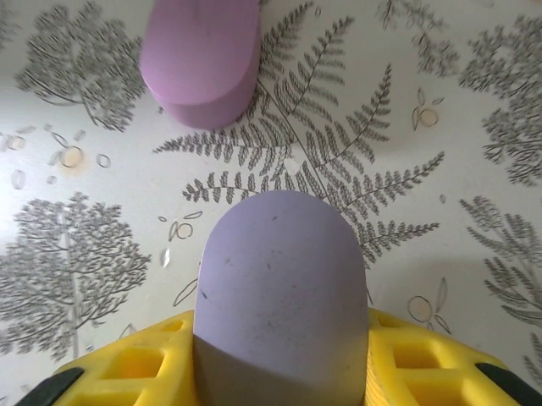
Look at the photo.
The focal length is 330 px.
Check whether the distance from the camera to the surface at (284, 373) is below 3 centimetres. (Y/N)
N
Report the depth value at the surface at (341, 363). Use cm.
~6.6 centimetres
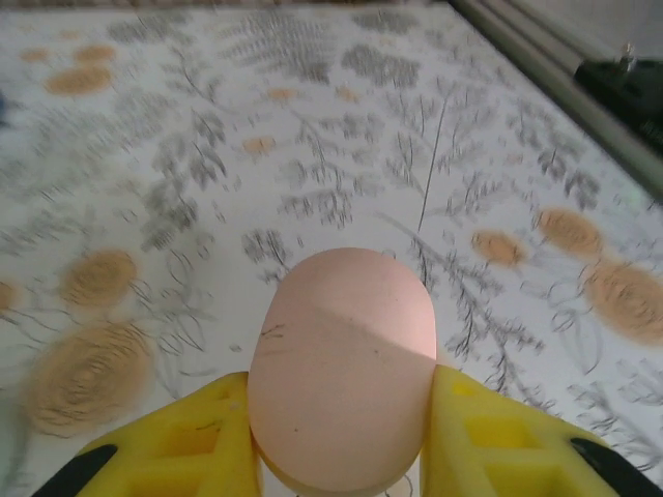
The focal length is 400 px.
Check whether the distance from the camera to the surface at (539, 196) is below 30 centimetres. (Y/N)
Y
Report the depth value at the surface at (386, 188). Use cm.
~19.9 centimetres
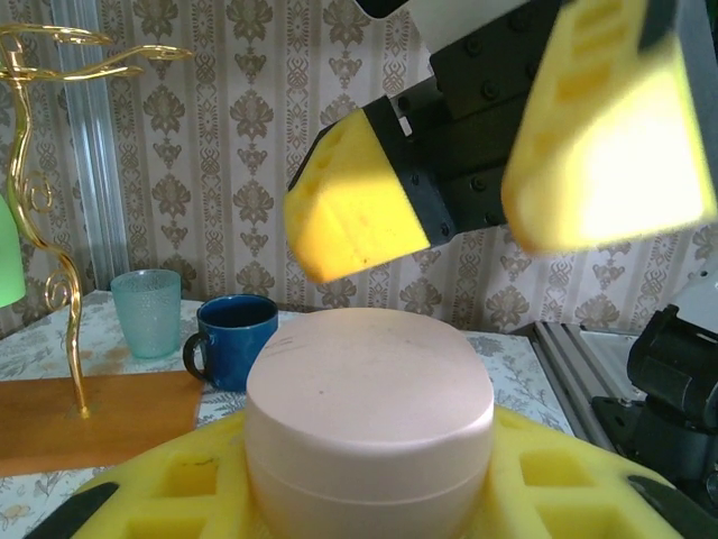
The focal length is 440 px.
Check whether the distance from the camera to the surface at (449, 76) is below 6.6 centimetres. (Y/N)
N
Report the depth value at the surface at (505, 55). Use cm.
~13.6 centimetres
